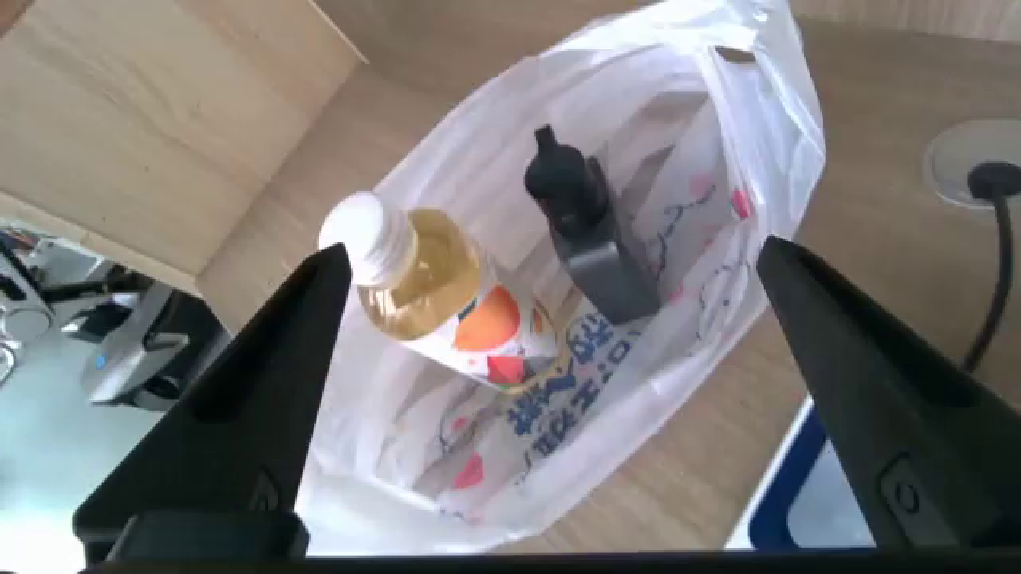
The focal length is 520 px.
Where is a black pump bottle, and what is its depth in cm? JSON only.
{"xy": [591, 239], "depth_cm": 26.9}
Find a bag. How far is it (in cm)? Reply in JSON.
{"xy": [479, 463], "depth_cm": 34.2}
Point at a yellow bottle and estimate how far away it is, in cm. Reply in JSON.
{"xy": [431, 279], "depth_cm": 24.5}
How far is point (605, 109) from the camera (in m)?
0.354
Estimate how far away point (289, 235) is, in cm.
56.1
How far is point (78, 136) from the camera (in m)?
0.484
